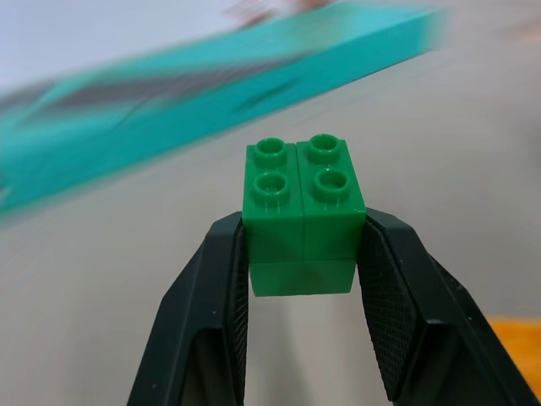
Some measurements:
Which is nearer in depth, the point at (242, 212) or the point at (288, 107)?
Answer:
the point at (242, 212)
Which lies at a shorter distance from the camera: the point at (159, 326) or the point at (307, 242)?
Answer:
the point at (159, 326)
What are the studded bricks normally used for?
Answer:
They are normally snapped together with other bricks to build toy models.
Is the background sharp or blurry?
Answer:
Blurry, out of focus.
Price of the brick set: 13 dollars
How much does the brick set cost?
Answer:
13 dollars
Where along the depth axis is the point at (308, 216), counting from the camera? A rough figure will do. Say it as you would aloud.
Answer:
eighty-four millimetres
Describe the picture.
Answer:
A black two-fingered gripper holds small green toy bricks above a pale surface, with a blurry teal object behind and a bit of orange at the right edge.
